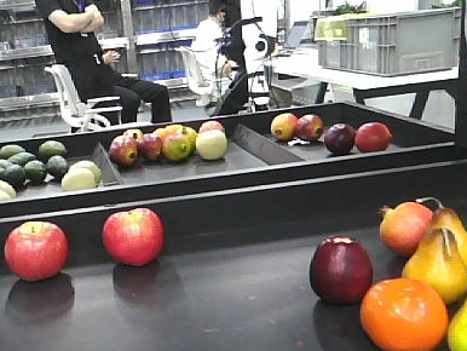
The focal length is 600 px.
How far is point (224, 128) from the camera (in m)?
1.77
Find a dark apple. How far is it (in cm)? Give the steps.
Location: (340, 265)
Opposite edges: (341, 236), (341, 303)
Apparent size = 303 - 236 = 67 px
Real size ≈ 8.1 cm
Distance = focal length · real size / apparent size = 600 · 8.1 / 67 = 72.5 cm
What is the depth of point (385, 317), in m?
0.61
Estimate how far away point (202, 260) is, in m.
0.94
